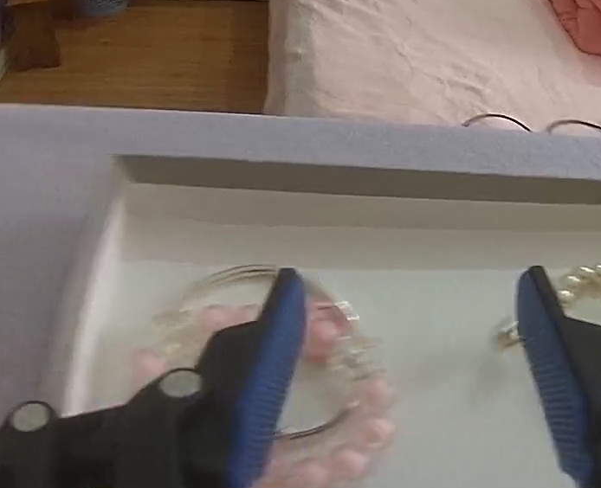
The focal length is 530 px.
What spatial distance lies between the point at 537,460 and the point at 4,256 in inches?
8.88

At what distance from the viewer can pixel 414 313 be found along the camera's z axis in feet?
0.668

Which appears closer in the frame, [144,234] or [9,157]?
[144,234]

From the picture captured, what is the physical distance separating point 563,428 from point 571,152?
239 mm

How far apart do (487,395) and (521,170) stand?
0.134 metres

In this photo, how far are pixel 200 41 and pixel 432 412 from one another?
5.187 ft

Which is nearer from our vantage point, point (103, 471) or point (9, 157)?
point (103, 471)

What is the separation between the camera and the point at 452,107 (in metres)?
0.770

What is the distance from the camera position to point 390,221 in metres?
0.221

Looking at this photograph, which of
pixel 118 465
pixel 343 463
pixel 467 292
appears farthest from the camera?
pixel 467 292

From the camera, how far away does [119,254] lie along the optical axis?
206 millimetres

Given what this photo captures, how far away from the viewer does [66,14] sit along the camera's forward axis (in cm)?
157.3

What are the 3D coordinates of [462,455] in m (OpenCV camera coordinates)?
(0.052, 0.076, 0.170)

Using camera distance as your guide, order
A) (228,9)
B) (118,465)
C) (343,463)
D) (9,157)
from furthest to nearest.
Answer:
1. (228,9)
2. (9,157)
3. (343,463)
4. (118,465)

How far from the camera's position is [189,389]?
0.082 metres

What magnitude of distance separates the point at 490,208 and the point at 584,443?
165 mm

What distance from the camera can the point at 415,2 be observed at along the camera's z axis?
3.209 feet

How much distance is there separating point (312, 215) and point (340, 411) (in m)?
0.082

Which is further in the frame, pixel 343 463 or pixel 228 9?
pixel 228 9

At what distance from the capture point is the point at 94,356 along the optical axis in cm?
17.8

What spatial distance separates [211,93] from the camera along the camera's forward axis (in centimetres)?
141.5

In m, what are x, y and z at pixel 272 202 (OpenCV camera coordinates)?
(-0.011, -0.017, 0.216)

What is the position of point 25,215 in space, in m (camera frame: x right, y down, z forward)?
(-0.127, -0.007, 0.221)
